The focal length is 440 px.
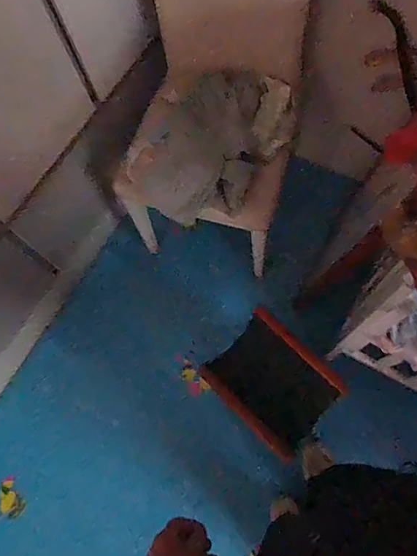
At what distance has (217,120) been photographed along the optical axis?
111.8cm

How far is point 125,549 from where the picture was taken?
61.3cm

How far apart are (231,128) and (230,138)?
0.087ft

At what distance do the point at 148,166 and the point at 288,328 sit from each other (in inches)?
20.96

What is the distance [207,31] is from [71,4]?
0.338m

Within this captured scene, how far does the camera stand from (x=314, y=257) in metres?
1.117

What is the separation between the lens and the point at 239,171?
1074 millimetres

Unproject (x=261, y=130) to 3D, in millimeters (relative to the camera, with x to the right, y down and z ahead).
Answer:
(138, -387, 1109)

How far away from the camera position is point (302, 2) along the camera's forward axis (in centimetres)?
95.4

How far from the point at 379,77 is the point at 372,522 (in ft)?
3.107

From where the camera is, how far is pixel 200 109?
111.9 cm

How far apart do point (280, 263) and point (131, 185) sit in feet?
1.402

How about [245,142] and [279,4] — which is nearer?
[279,4]

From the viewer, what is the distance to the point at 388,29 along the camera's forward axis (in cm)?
92.5

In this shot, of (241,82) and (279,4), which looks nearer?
(279,4)

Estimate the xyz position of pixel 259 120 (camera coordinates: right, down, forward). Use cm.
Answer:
(13.3, -41.3, 110.0)

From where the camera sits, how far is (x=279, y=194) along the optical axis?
1.102 m

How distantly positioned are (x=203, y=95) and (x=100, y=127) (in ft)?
0.948

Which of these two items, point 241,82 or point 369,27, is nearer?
point 369,27

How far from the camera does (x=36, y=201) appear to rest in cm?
111.8

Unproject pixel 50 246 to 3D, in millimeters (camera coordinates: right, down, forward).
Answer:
(-421, -87, 1204)
